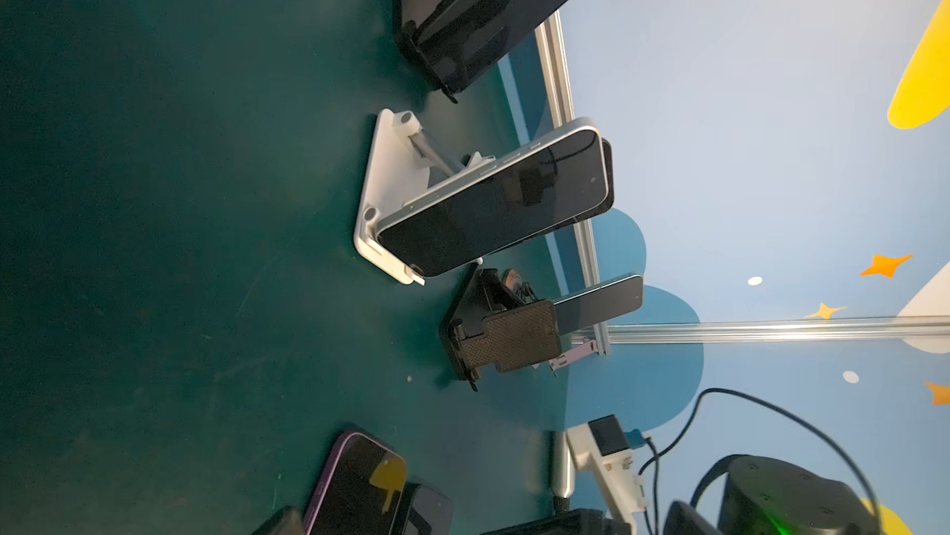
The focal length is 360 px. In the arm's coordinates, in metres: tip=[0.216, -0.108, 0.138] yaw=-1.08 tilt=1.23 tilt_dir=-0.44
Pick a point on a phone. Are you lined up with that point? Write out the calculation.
Phone: at (358, 494)
Going straight down, the gripper lands at: (184, 468)
Error right in the image ≈ 0.093 m
Error up in the image ≈ -0.035 m
Image right, in the arm's axes = (cos(yaw), sin(yaw)) = (cos(-1.08), sin(-1.08)) = (0.471, -0.882)
Image up, in the arm's axes = (-sin(yaw), cos(yaw)) = (0.882, 0.471)
Move = error right × image right + error up × image up = 0.093 × (0.471, -0.882) + (-0.035) × (0.882, 0.471) = (0.013, -0.099) m
Target = tip + move = (0.216, -0.108) + (0.013, -0.099) = (0.229, -0.207) m
Length of the move = √(0.013² + (-0.099)²) = 0.100 m
Lined up (within 0.02 m)? 0.100 ≥ 0.02, so no
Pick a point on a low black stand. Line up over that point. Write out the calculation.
Low black stand: at (497, 328)
Going straight down, the gripper lands at: (184, 468)
Error right in the image ≈ 0.208 m
Error up in the image ≈ 0.065 m
Image right, in the arm's axes = (cos(yaw), sin(yaw)) = (cos(-1.08), sin(-1.08)) = (0.471, -0.882)
Image up, in the arm's axes = (-sin(yaw), cos(yaw)) = (0.882, 0.471)
Move = error right × image right + error up × image up = 0.208 × (0.471, -0.882) + 0.065 × (0.882, 0.471) = (0.155, -0.153) m
Target = tip + move = (0.216, -0.108) + (0.155, -0.153) = (0.371, -0.261) m
Length of the move = √(0.155² + (-0.153)²) = 0.218 m
Lined up already (within 0.02 m)? 0.218 ≥ 0.02, so no
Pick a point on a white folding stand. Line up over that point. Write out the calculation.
White folding stand: at (404, 152)
Going straight down, the gripper lands at: (184, 468)
Error right in the image ≈ 0.119 m
Error up in the image ≈ 0.185 m
Image right, in the arm's axes = (cos(yaw), sin(yaw)) = (cos(-1.08), sin(-1.08)) = (0.471, -0.882)
Image up, in the arm's axes = (-sin(yaw), cos(yaw)) = (0.882, 0.471)
Move = error right × image right + error up × image up = 0.119 × (0.471, -0.882) + 0.185 × (0.882, 0.471) = (0.219, -0.018) m
Target = tip + move = (0.216, -0.108) + (0.219, -0.018) = (0.435, -0.126) m
Length of the move = √(0.219² + (-0.018)²) = 0.220 m
Lined up already (within 0.02 m)? 0.220 ≥ 0.02, so no
